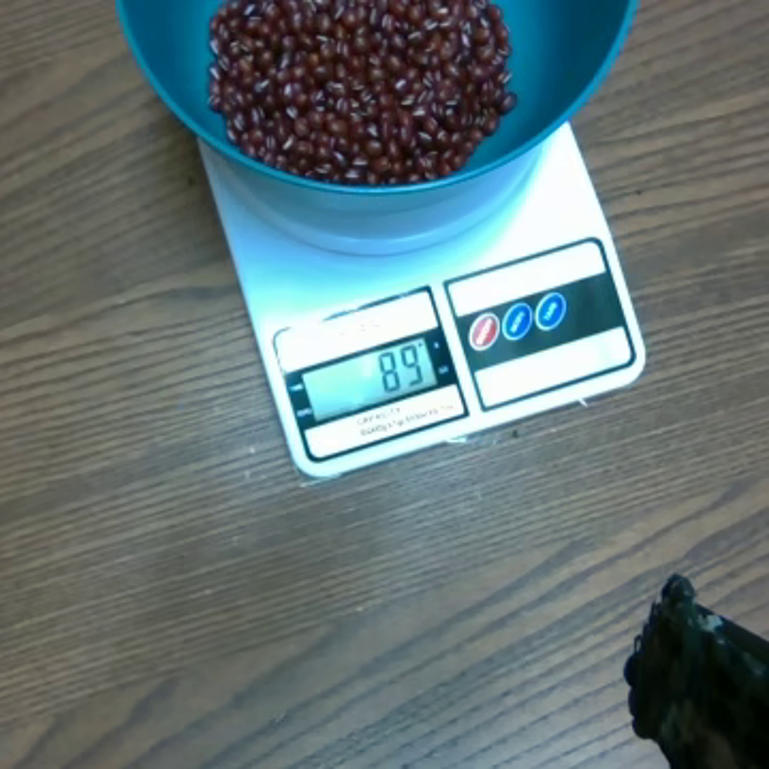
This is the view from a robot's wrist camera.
1. What is the current distance between the fingertips and the display at x=379, y=374? No need to be exact.
approximately 8 inches
2. Should the jaws be shifted right to match up with the white scale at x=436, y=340?
yes
3. Given the gripper's current pointing direction, how far ahead of the fingertips is the white scale? No need to be exact.
approximately 8 inches
